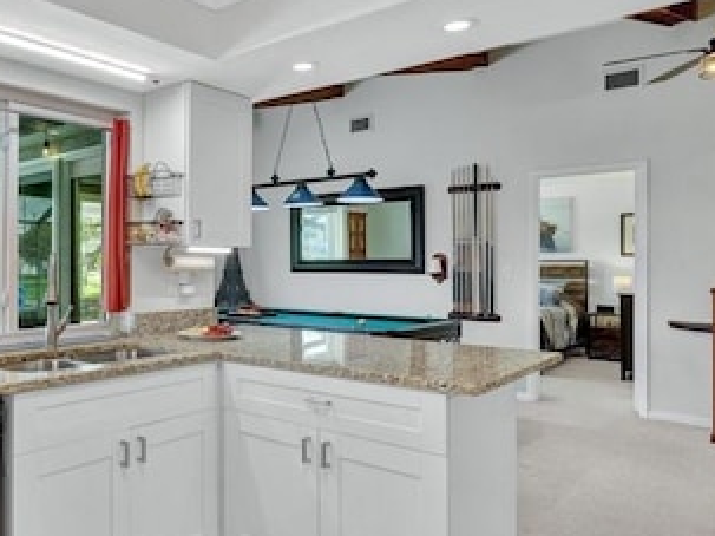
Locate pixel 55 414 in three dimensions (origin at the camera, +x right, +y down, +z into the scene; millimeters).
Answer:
(-1048, 513, 2070)

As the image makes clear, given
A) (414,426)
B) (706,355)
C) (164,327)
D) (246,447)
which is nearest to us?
(414,426)

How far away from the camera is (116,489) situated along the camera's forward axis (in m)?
2.31

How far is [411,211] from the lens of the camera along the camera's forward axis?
23.9ft

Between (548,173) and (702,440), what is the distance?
8.28 ft

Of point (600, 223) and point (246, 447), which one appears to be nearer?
point (246, 447)

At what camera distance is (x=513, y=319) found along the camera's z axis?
6.71 metres

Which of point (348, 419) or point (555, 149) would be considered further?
point (555, 149)

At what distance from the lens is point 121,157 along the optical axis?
3.42 metres

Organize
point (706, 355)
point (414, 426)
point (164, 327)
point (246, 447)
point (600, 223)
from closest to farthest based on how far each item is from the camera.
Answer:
point (414, 426) < point (246, 447) < point (164, 327) < point (706, 355) < point (600, 223)

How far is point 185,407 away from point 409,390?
0.94 meters

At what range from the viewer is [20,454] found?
6.43 feet

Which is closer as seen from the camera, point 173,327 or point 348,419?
point 348,419

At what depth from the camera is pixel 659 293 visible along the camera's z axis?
628cm

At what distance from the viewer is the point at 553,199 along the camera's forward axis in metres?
10.4

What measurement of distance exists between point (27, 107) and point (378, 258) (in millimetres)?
5001

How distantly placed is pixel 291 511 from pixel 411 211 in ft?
16.4

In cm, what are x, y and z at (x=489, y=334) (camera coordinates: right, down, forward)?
(120, 65, 687)

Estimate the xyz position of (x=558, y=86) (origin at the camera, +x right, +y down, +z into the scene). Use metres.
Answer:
(1.75, -1.69, 6.63)

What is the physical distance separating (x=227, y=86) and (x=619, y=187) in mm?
7705

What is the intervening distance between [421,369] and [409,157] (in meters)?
5.11

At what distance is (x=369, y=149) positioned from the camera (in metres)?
7.59

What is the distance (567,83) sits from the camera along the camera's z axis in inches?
259
